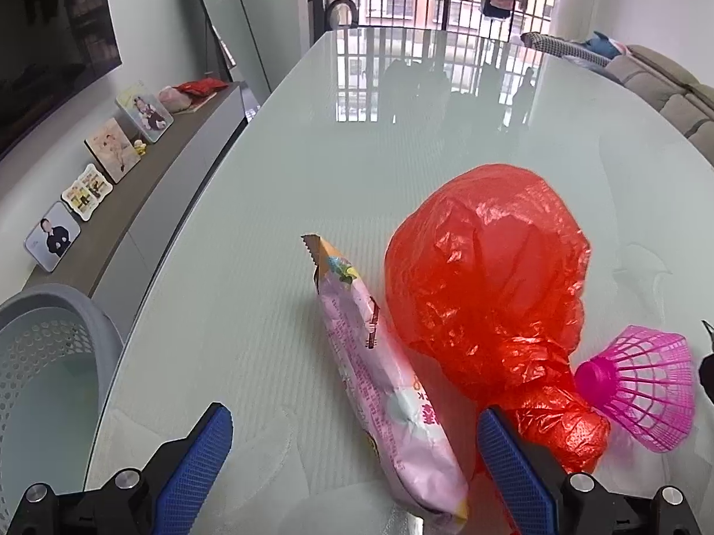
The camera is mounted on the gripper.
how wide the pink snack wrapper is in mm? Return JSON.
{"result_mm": 28}
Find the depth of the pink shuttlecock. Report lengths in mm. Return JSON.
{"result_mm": 110}
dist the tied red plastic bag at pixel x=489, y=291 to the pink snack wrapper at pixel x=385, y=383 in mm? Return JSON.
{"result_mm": 49}
